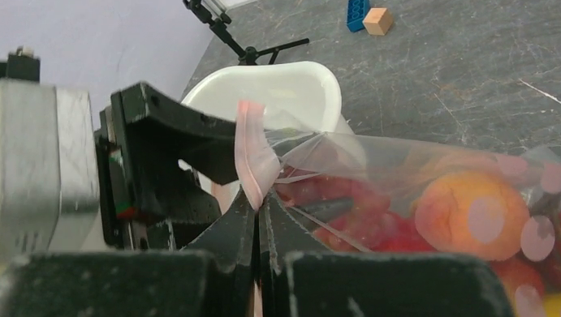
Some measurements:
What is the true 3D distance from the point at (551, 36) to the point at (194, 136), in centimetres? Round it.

~44 centimetres

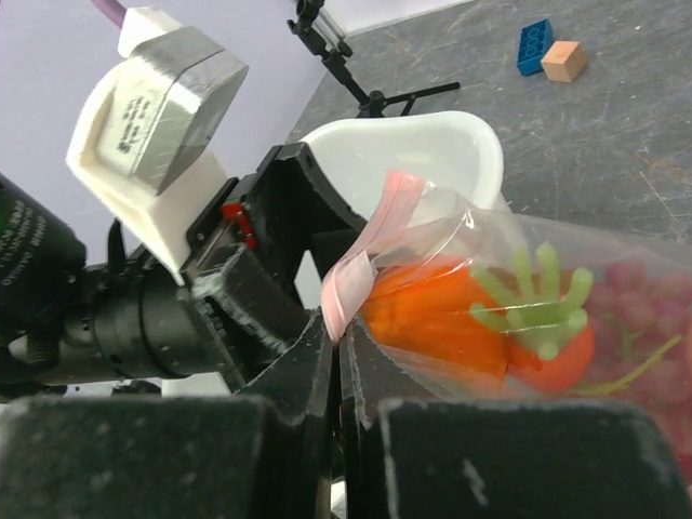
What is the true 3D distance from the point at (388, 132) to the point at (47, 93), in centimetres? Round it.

~56 centimetres

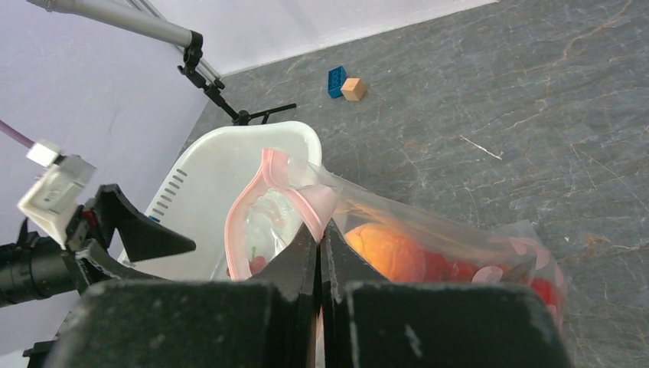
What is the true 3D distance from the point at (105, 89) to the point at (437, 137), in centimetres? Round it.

~77 centimetres

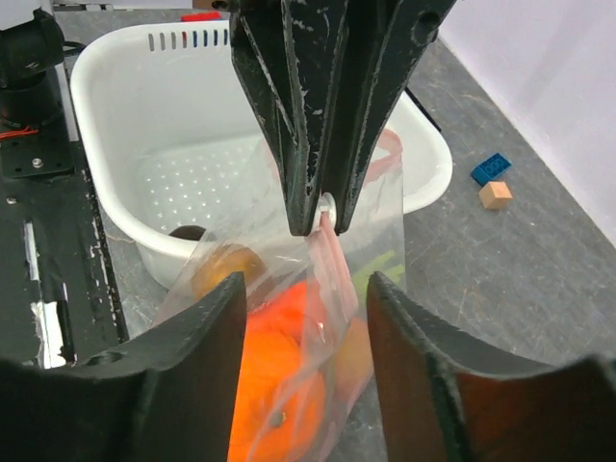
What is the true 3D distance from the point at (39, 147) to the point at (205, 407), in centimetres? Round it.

~51 centimetres

